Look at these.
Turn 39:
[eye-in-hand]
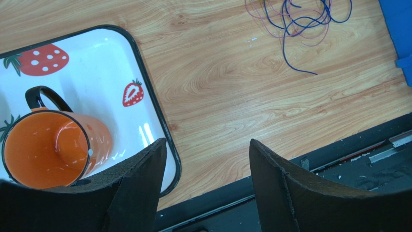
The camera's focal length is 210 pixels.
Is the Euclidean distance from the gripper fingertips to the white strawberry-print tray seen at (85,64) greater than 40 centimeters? no
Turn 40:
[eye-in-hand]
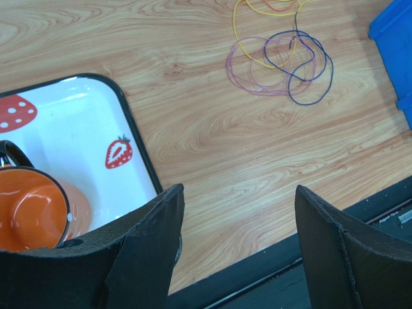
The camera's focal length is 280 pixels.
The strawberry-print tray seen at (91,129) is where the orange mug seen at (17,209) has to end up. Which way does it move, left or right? right
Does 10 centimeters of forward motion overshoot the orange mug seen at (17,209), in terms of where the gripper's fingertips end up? yes
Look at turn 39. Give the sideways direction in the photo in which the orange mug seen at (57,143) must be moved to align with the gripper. right
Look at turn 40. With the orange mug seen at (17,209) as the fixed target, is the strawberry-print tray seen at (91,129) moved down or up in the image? down
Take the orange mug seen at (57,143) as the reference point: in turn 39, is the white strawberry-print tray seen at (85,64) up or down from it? up
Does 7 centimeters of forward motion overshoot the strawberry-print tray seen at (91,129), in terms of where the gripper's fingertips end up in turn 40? no
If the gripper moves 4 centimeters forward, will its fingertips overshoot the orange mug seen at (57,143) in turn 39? no
